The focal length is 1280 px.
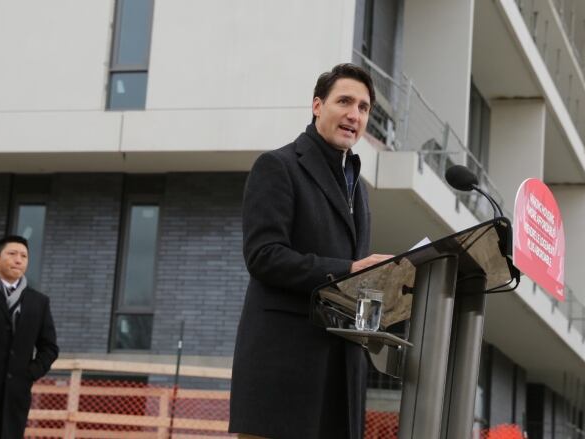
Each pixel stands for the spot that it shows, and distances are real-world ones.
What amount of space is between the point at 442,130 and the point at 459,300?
14873 mm

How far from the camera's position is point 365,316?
151 inches

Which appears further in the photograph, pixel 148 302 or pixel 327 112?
pixel 148 302

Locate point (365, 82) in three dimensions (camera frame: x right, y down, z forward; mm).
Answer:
(250, -469, 4373)

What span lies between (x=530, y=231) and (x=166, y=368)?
12.0 m

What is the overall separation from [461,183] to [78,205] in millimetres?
13813

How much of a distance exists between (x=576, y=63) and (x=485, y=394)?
341 inches

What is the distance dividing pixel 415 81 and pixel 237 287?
16.8ft

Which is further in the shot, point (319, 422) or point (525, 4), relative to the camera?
point (525, 4)

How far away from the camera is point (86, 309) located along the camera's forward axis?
1724 centimetres

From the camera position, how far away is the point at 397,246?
20.3 m

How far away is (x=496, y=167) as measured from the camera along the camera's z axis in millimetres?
25873

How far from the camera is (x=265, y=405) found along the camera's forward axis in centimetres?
406

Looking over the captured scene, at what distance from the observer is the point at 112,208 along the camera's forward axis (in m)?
17.6

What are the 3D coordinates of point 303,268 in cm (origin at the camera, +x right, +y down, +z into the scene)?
(3, 16, 406)

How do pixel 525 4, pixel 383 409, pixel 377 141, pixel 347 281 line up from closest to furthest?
1. pixel 347 281
2. pixel 377 141
3. pixel 383 409
4. pixel 525 4

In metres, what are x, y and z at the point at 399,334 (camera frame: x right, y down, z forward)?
(0.37, 0.40, 4.42)

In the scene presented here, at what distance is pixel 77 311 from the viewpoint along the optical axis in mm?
17259

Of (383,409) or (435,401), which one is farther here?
(383,409)

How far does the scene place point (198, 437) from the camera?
49.6 feet

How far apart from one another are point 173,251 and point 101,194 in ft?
4.60

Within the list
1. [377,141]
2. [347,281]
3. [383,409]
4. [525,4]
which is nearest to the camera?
[347,281]

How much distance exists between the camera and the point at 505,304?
2323 cm
